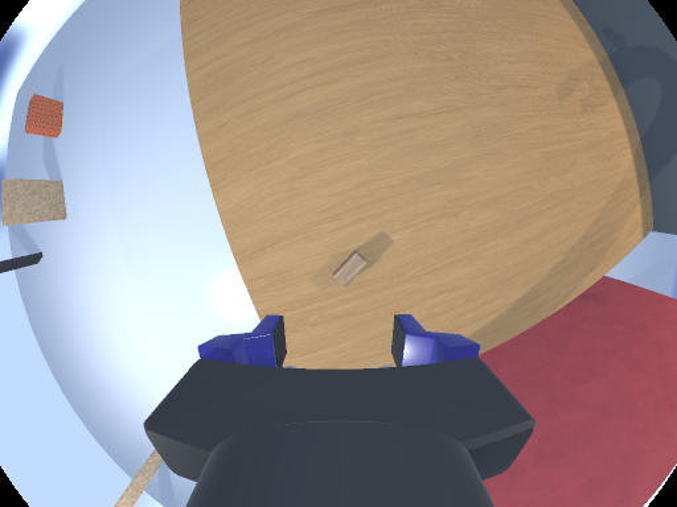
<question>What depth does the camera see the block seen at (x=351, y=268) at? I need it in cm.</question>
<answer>35.3</answer>
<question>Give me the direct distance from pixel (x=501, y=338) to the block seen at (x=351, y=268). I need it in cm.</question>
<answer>34.1</answer>
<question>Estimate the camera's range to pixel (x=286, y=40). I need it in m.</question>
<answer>0.321</answer>
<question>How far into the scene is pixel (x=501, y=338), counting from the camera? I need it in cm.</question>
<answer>39.8</answer>
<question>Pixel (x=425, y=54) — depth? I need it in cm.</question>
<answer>32.2</answer>
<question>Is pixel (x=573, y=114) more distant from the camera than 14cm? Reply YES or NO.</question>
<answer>YES</answer>
